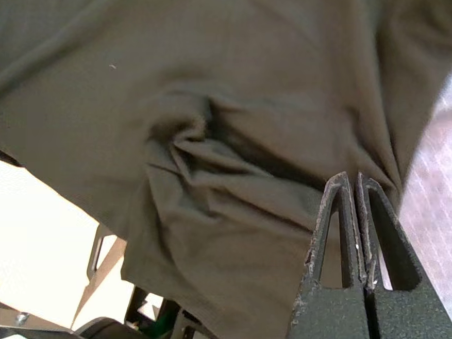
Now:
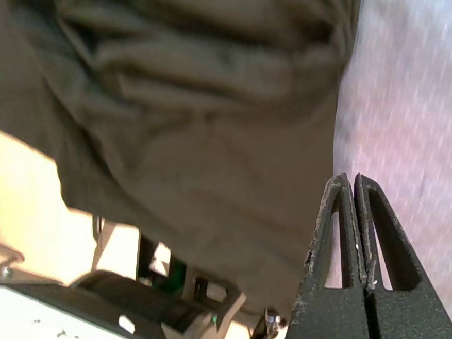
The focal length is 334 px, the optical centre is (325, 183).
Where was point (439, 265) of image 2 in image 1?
out of view
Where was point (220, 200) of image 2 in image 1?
[268, 294]
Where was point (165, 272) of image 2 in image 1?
[153, 317]
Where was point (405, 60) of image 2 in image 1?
[436, 213]
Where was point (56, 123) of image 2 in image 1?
[141, 216]
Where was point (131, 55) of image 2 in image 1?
[226, 184]
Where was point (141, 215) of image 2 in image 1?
[188, 291]
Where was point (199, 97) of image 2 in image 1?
[275, 222]
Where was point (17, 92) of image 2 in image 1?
[104, 180]
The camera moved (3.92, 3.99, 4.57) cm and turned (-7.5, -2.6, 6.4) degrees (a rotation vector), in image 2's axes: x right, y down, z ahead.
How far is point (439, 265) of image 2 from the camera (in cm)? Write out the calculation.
Same point in image 1: out of view, so can't triangulate
Estimated depth ≈ 18.2 cm
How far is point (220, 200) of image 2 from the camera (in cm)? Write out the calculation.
Same point in image 1: (268, 294)
Lens distortion: small
With the camera's turn undone = (268, 294) rotated by (7.5, 2.6, -6.4) degrees = (295, 251)
Disparity in x = 295 − 220 = 75 px
Pixels from centre = 295 − 325 = -30 px
Depth = (focal length × move right − pixels from centre × move ahead) / disparity = (334 × 3.92 − (-30) × 4.57) / 75 = (1309.28 − (-137.1)) / 75 = 1446.38 / 75 = 19.3 cm
